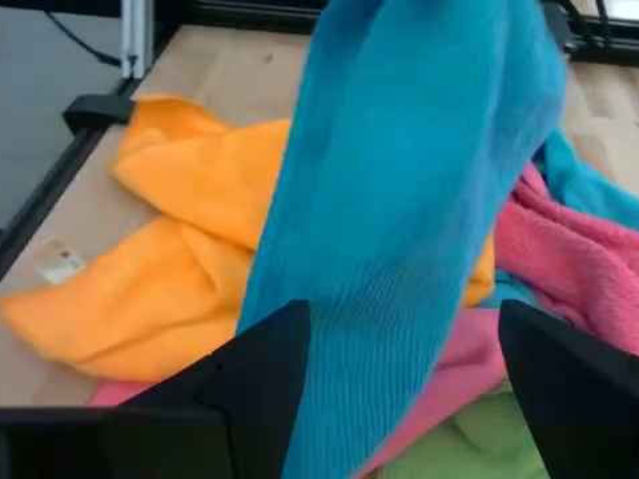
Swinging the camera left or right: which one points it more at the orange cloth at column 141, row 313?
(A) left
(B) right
(A)
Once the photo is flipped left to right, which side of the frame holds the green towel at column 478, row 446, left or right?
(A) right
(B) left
(B)
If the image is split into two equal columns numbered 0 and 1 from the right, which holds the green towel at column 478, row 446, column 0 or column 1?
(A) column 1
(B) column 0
(B)
